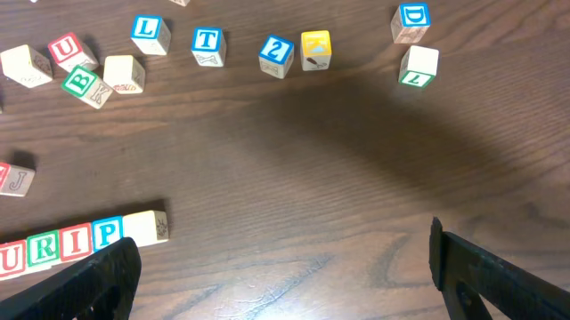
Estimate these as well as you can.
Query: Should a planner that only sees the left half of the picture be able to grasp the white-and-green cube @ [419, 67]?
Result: no
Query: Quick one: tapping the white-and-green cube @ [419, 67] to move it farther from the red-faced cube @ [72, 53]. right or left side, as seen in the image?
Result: left
